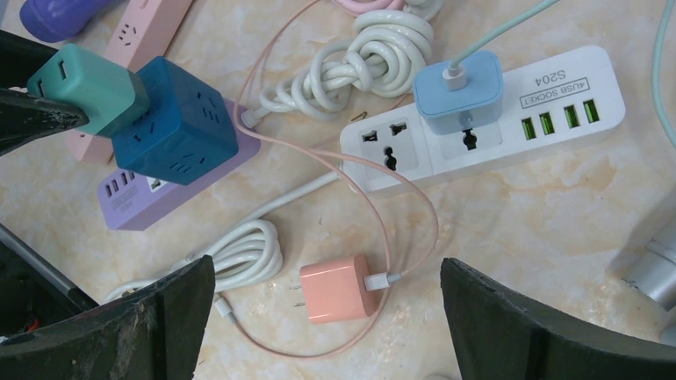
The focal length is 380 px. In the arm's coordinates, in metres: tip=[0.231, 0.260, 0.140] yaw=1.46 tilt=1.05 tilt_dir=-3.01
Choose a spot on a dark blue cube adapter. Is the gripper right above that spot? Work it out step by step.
Dark blue cube adapter: at (177, 142)
Spot straight below the gripper: (400, 264)
Error right in the image: about -0.124 m
Error up in the image: about 0.077 m
Image right, in the arm's axes = (cos(yaw), sin(yaw)) = (cos(1.46), sin(1.46)) = (0.111, 0.994)
Image up, in the arm's axes = (-sin(yaw), cos(yaw)) = (-0.994, 0.111)
Move = error right * image right + error up * image up = -0.124 * (0.111, 0.994) + 0.077 * (-0.994, 0.111) = (-0.090, -0.115) m
Target = tip + move = (0.231, 0.260) + (-0.090, -0.115) = (0.141, 0.145) m
Length of the move = sqrt((-0.090)^2 + (-0.115)^2) = 0.146 m
Lined up (within 0.02 m)? 0.146 >= 0.02, so no
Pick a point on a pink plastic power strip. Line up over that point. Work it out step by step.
Pink plastic power strip: at (139, 47)
Spot straight below the gripper: (400, 264)
Error right in the image: about -0.227 m
Error up in the image: about 0.192 m
Image right, in the arm's axes = (cos(yaw), sin(yaw)) = (cos(1.46), sin(1.46)) = (0.111, 0.994)
Image up, in the arm's axes = (-sin(yaw), cos(yaw)) = (-0.994, 0.111)
Move = error right * image right + error up * image up = -0.227 * (0.111, 0.994) + 0.192 * (-0.994, 0.111) = (-0.216, -0.204) m
Target = tip + move = (0.231, 0.260) + (-0.216, -0.204) = (0.015, 0.056) m
Length of the move = sqrt((-0.216)^2 + (-0.204)^2) = 0.297 m
Already lined up (within 0.02 m)? 0.297 >= 0.02, so no
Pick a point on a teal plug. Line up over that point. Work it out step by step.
Teal plug: at (80, 79)
Spot straight below the gripper: (400, 264)
Error right in the image: about -0.129 m
Error up in the image: about 0.092 m
Image right, in the arm's axes = (cos(yaw), sin(yaw)) = (cos(1.46), sin(1.46)) = (0.111, 0.994)
Image up, in the arm's axes = (-sin(yaw), cos(yaw)) = (-0.994, 0.111)
Move = error right * image right + error up * image up = -0.129 * (0.111, 0.994) + 0.092 * (-0.994, 0.111) = (-0.106, -0.118) m
Target = tip + move = (0.231, 0.260) + (-0.106, -0.118) = (0.125, 0.142) m
Length of the move = sqrt((-0.106)^2 + (-0.118)^2) = 0.159 m
Already lined up (within 0.02 m)? 0.159 >= 0.02, so no
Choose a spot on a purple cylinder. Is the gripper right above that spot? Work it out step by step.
Purple cylinder: at (53, 17)
Spot straight below the gripper: (400, 264)
Error right in the image: about -0.340 m
Error up in the image: about 0.245 m
Image right, in the arm's axes = (cos(yaw), sin(yaw)) = (cos(1.46), sin(1.46)) = (0.111, 0.994)
Image up, in the arm's axes = (-sin(yaw), cos(yaw)) = (-0.994, 0.111)
Move = error right * image right + error up * image up = -0.340 * (0.111, 0.994) + 0.245 * (-0.994, 0.111) = (-0.281, -0.311) m
Target = tip + move = (0.231, 0.260) + (-0.281, -0.311) = (-0.050, -0.051) m
Length of the move = sqrt((-0.281)^2 + (-0.311)^2) = 0.419 m
Lined up (within 0.02 m)? 0.419 >= 0.02, so no
